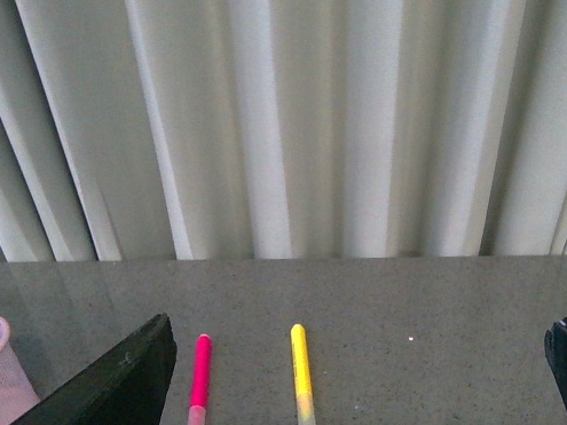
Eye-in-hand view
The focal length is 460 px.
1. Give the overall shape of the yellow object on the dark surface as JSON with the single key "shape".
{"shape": "long thin cylinder"}
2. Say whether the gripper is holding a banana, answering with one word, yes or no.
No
3. What's the distance from my viewpoint to the pink pen at pixel [197, 388] in millimetres? Answer in JSON.
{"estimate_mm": 441}
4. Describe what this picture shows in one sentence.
A pink marker-like stick and a yellow one lie on a dark grey surface in front of a pale pleated curtain, with part of a pink object at the left edge and black gripper fingers at the sides.
5. From where this photo was taken, how far away is the yellow marker at pixel [302, 393] in millimetres? Answer in JSON.
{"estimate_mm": 431}
